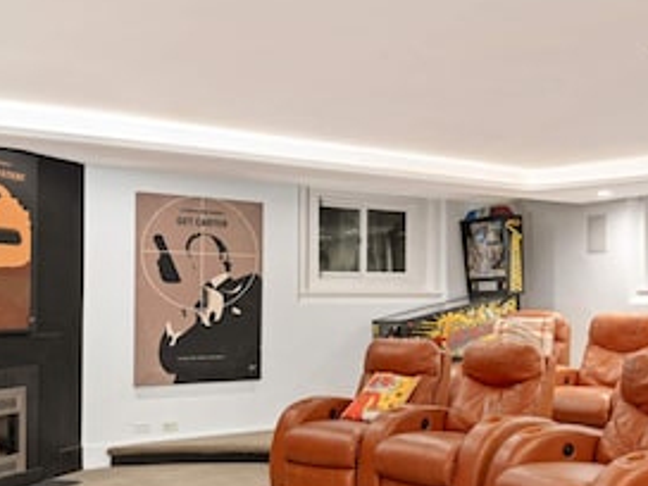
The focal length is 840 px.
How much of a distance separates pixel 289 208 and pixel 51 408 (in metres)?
2.52

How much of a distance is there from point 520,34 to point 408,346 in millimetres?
2353

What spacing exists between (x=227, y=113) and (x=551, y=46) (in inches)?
89.1

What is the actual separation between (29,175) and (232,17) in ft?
9.69

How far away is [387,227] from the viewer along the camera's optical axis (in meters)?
8.18

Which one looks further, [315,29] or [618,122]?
[618,122]

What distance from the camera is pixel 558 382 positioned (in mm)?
6503

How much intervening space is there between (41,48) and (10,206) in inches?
79.3

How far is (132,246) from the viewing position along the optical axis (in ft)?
22.8

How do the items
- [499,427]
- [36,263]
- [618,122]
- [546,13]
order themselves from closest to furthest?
[546,13], [499,427], [618,122], [36,263]

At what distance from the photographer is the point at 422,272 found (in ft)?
27.1

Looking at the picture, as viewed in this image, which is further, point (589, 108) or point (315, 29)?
point (589, 108)

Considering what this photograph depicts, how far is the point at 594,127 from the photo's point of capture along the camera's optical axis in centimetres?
545

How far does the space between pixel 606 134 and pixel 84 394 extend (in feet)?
14.1

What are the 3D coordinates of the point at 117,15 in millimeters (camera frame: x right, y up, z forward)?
(-813, 926, 3756)

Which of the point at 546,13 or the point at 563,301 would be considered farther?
the point at 563,301

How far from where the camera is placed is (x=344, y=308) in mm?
7794

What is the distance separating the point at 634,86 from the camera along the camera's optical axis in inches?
175

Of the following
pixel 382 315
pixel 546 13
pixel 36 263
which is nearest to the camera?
pixel 546 13

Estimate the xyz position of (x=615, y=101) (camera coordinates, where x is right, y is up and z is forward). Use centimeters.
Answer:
(171, 84, 476)

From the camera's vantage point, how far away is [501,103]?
4.98 m

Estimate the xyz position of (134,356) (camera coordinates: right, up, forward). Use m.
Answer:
(-1.43, -0.90, 6.90)

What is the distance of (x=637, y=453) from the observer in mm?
3270
